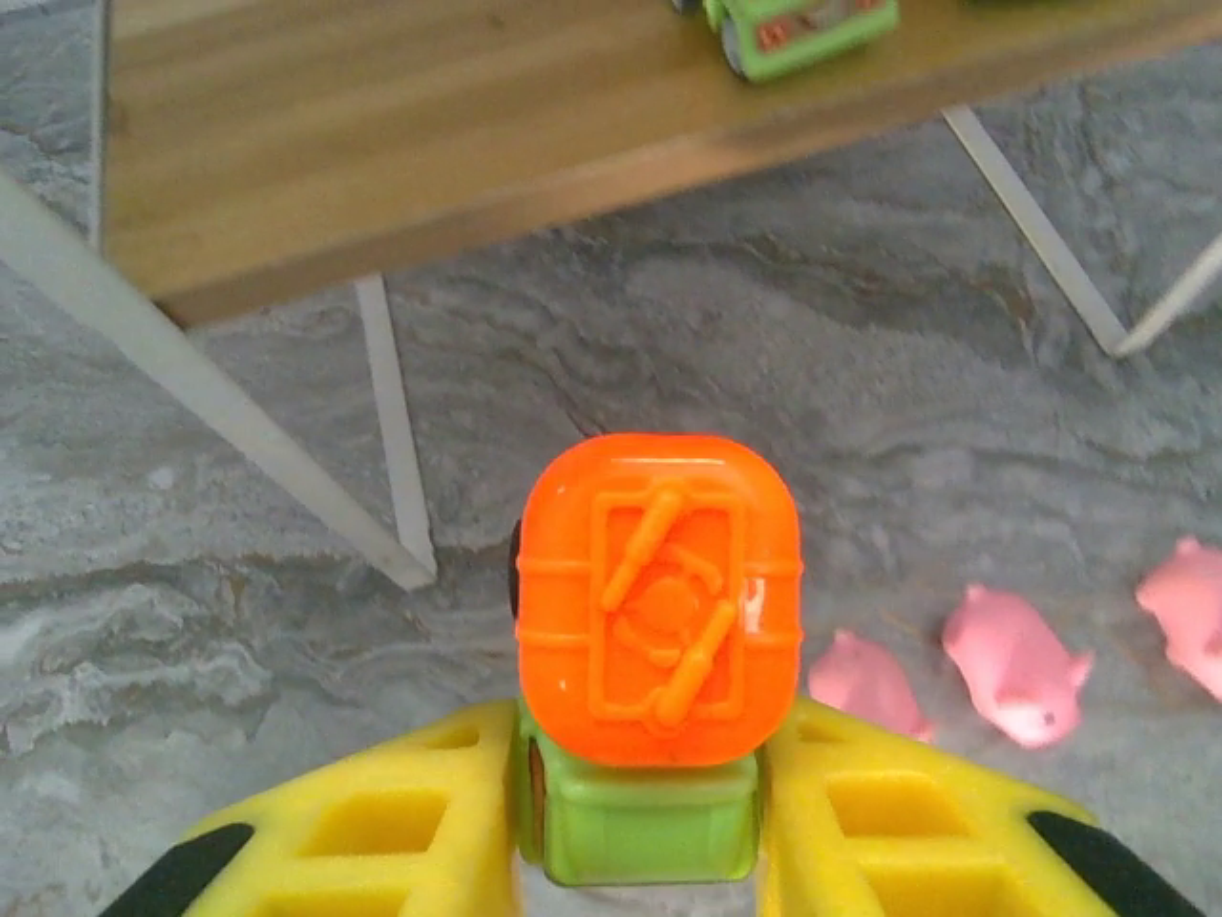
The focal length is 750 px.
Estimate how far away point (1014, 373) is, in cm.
29.1
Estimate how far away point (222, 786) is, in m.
0.25
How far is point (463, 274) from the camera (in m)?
0.34
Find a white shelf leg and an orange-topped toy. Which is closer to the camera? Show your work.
White shelf leg: at (41, 247), depth ≈ 11.4 cm
Orange-topped toy: at (659, 553), depth ≈ 6.2 cm
Depths: 6.2 < 11.4
Closer to the camera: orange-topped toy
